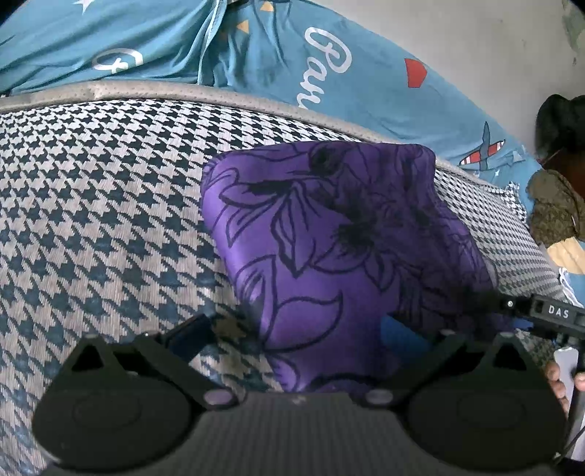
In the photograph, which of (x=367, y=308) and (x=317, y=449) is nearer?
(x=317, y=449)

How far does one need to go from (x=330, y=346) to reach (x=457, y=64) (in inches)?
25.79

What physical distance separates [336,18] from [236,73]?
177mm

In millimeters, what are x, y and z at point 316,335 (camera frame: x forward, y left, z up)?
(120, -8, -40)

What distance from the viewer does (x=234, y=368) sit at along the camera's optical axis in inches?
5.05

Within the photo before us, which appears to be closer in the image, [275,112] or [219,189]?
[219,189]

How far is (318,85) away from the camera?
33.6 centimetres

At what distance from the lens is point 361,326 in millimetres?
127

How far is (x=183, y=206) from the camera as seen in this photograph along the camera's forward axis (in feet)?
0.58

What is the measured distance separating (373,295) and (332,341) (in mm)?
35

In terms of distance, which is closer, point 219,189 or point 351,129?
point 219,189

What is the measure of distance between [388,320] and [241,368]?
80 mm

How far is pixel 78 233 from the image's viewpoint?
13.0cm

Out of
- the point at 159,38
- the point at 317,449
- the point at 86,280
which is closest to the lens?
the point at 317,449

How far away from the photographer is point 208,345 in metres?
0.13

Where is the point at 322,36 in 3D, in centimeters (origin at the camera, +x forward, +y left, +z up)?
(29.3, -3.1, 29.4)

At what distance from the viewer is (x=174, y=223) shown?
0.539 ft

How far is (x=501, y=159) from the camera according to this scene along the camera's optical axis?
0.56 meters

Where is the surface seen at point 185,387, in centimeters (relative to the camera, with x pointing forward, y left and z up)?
(6.3, 3.2, -3.9)

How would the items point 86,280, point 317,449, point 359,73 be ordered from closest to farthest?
point 317,449 → point 86,280 → point 359,73

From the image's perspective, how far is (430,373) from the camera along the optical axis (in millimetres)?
68

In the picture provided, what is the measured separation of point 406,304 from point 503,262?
0.31 metres

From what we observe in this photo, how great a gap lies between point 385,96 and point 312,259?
373 mm
